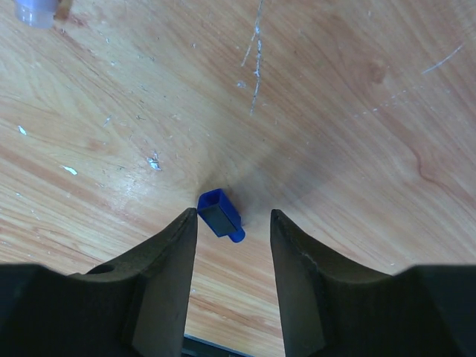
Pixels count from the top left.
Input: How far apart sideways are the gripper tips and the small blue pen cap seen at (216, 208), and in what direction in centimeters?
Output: 0.3 to the left
